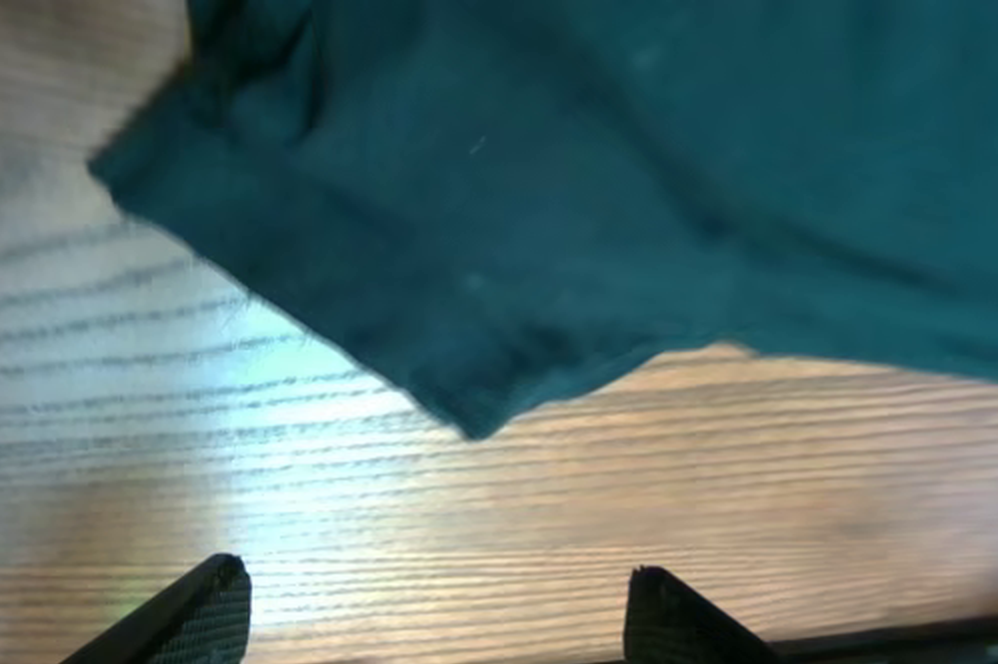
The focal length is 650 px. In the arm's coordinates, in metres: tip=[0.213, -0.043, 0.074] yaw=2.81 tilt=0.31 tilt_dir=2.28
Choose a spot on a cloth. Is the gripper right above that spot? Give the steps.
Cloth: at (541, 191)
Spot straight below the gripper: (349, 303)
Error right in the picture ≈ 0.048 m
Error up in the picture ≈ 0.025 m
Picture right, in the arm's axes = (cos(yaw), sin(yaw)) = (cos(2.81), sin(2.81)) = (-0.946, 0.326)
Picture up, in the arm's axes = (-sin(yaw), cos(yaw)) = (-0.326, -0.946)
Move = error right * picture right + error up * picture up = 0.048 * (-0.946, 0.326) + 0.025 * (-0.326, -0.946) = (-0.054, -0.008) m
Goal = tip + move = (0.213, -0.043) + (-0.054, -0.008) = (0.159, -0.051) m
Length of the move = sqrt((-0.054)^2 + (-0.008)^2) = 0.055 m
Lined up (within 0.02 m)? 0.055 >= 0.02, so no
